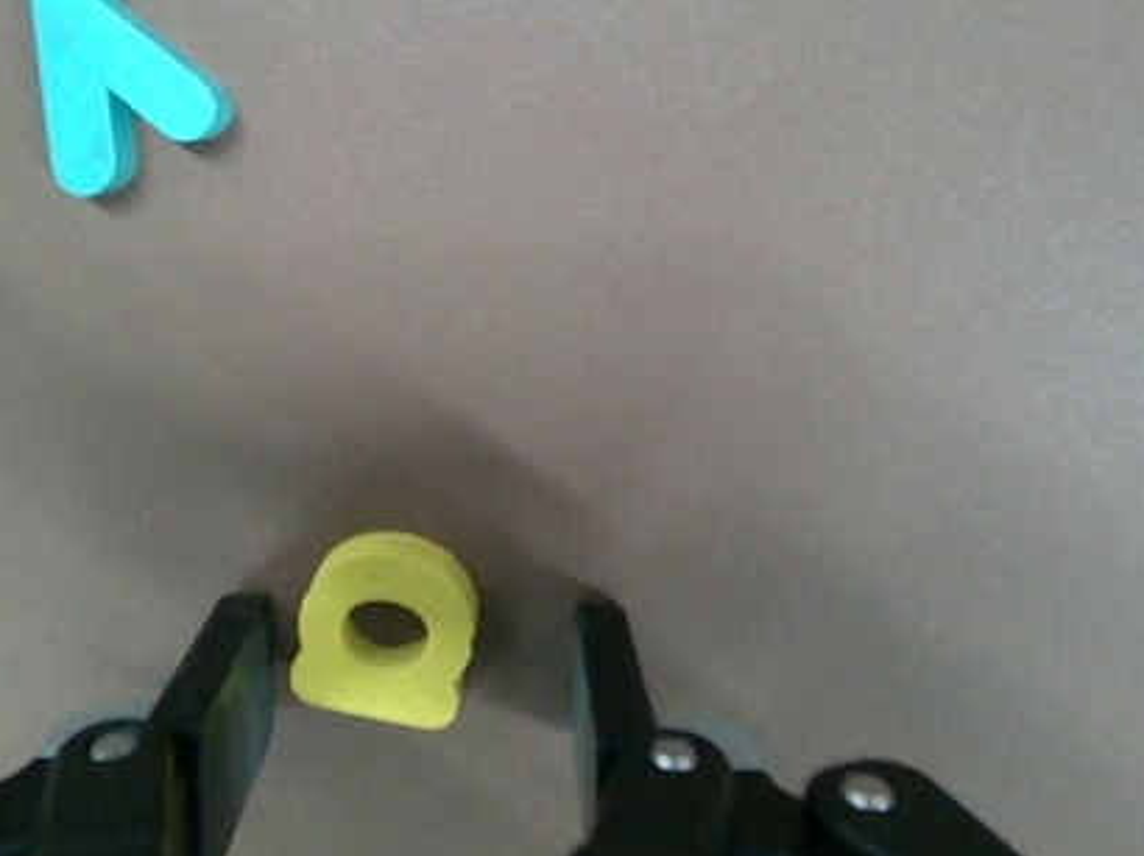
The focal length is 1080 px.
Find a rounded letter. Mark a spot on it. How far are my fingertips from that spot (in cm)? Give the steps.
Where the fingertips would meet: pixel (424, 662), depth ≈ 16.4 cm
Rounded letter: pixel (389, 634), depth ≈ 15.5 cm
Forward = object depth − fingertip depth = 15.5 − 16.4 = -0.9 cm
Right of the fingertips ≈ -0.4 cm
Down from the fingertips ≈ -0.7 cm
Total distance = √(forward² + right² + down²) = √((-0.9)² + (-0.4)² + (-0.7)²) = 1.2 cm
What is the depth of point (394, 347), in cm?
15.0
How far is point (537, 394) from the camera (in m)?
0.15
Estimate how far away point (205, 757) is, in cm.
12.6
